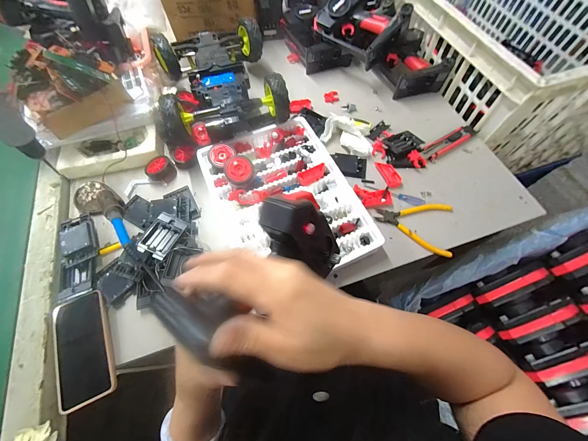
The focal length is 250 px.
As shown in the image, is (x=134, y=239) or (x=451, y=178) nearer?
(x=134, y=239)

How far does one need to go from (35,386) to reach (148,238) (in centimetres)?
25.2

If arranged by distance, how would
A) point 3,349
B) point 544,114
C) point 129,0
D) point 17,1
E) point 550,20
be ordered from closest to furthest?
point 3,349 → point 17,1 → point 544,114 → point 129,0 → point 550,20

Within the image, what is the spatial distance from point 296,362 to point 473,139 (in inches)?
25.93

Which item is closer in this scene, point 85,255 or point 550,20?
point 85,255

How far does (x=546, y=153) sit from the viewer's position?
2.749 ft

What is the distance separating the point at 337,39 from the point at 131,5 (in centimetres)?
57.4

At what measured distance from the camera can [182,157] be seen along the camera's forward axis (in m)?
0.560

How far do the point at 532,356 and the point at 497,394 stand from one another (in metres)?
0.426

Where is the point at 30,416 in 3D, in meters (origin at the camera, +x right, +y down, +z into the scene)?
(-0.363, 0.270, 0.351)

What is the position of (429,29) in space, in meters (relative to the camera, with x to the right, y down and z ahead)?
(0.349, -0.492, 0.656)

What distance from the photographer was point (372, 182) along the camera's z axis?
21.55 inches

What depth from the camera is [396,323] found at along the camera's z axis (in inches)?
8.87

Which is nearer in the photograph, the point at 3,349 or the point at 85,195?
the point at 3,349

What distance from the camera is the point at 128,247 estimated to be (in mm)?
382

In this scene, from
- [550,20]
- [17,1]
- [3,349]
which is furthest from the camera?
[550,20]

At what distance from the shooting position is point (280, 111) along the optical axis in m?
0.522

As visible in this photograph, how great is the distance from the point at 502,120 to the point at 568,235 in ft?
0.860

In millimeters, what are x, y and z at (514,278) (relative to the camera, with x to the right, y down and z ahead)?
(474, 125, 547)

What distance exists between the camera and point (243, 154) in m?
0.548

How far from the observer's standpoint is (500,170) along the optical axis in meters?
0.567

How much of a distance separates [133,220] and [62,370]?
0.849ft

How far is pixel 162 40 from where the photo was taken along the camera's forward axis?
57.6cm
